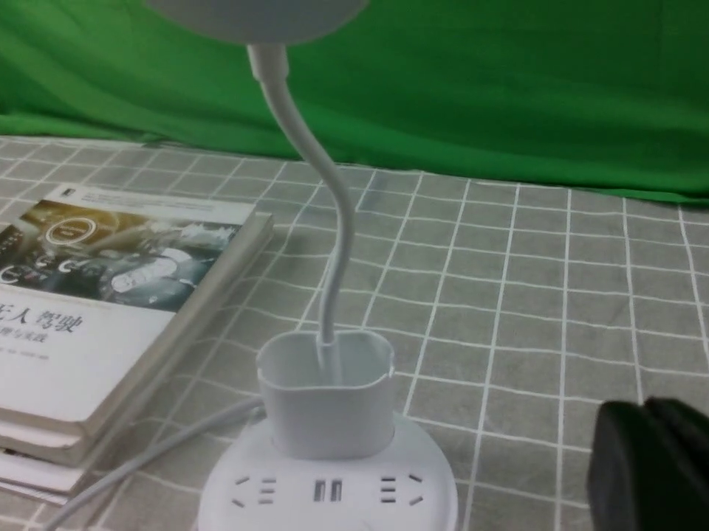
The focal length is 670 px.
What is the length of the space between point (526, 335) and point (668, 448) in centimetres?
39.7

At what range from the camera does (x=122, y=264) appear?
0.506 m

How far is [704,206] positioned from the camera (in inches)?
23.32

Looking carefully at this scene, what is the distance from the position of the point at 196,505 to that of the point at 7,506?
10.6 centimetres

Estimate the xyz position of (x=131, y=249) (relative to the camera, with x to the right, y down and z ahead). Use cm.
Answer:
(-16.8, -1.2, 52.1)

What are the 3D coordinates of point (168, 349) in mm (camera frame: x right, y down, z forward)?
(-124, 57, 456)

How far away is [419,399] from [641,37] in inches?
13.99

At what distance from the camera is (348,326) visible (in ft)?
1.608

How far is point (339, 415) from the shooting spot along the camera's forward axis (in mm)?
340

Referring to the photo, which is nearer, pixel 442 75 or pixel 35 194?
pixel 442 75

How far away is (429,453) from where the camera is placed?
362 mm

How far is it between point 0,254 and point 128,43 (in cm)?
28.1

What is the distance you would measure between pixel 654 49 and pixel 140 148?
0.519 m

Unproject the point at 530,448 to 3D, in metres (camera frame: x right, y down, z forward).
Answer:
(0.105, 0.110, 0.394)

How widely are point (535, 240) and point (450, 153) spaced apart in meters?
0.142

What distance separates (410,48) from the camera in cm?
61.6

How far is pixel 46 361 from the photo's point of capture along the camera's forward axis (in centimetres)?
42.6

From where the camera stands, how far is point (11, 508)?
1.253 feet

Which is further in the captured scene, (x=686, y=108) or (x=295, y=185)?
(x=295, y=185)

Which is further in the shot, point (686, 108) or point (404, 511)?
point (686, 108)

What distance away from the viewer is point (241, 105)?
0.698m

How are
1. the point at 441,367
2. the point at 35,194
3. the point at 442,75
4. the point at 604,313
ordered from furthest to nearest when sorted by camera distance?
the point at 35,194, the point at 442,75, the point at 604,313, the point at 441,367

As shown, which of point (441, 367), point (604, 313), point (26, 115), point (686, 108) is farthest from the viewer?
point (26, 115)
